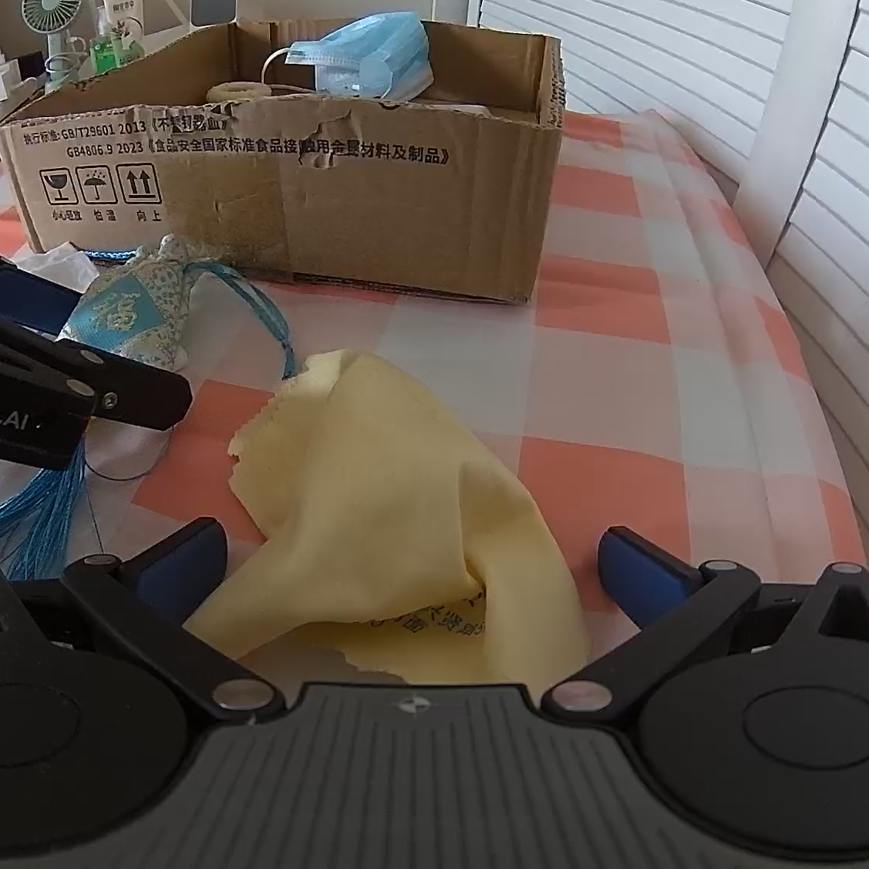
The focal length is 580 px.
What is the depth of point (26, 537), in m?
0.142
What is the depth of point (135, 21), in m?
0.560
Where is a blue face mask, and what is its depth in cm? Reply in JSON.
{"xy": [375, 56], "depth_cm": 30.5}
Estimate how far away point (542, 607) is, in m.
0.119
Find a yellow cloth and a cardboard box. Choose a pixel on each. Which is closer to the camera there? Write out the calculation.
Yellow cloth: at (388, 515), depth: about 11.6 cm
Cardboard box: at (418, 195), depth: about 19.5 cm
Compare the depths: 11.6 < 19.5
Closer: yellow cloth
